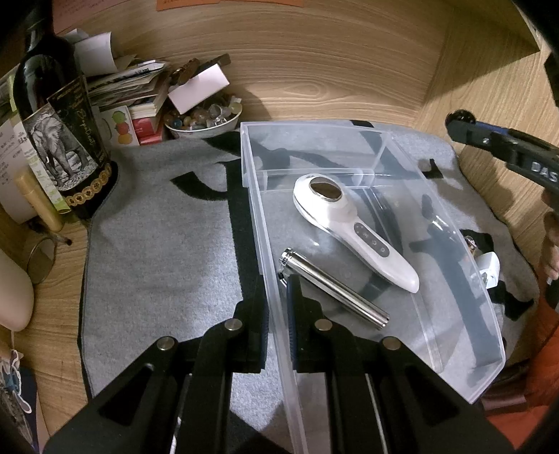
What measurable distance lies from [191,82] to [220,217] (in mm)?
172

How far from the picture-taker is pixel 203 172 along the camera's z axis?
241 millimetres

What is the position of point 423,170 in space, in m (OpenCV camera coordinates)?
(0.247, -0.096, 0.312)

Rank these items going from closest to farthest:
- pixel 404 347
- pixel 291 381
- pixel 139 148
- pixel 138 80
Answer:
pixel 404 347 < pixel 291 381 < pixel 138 80 < pixel 139 148

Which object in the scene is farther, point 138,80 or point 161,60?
point 161,60

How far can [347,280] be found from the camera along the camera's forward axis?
0.18 metres

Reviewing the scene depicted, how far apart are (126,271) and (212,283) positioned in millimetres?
85

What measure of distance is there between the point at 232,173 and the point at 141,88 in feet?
0.49

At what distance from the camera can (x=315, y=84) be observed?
32.0 centimetres

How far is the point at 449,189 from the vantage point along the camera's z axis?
0.29 metres

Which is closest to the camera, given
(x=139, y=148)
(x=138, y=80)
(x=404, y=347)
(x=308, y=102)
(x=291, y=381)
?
(x=404, y=347)

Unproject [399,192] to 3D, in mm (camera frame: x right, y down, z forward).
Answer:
(131, -37, 214)

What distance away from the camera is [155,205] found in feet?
0.67

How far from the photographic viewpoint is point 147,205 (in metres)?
0.20

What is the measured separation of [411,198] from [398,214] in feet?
0.11

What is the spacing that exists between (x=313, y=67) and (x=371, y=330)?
14.81 inches

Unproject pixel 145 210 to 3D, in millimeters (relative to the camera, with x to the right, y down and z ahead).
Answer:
(-139, -17, 198)

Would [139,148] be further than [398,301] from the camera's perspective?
Yes

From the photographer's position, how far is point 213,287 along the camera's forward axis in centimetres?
16.8

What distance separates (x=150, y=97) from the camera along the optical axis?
0.621 ft

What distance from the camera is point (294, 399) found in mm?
77

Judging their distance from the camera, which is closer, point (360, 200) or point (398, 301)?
point (398, 301)

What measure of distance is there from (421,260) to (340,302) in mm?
118
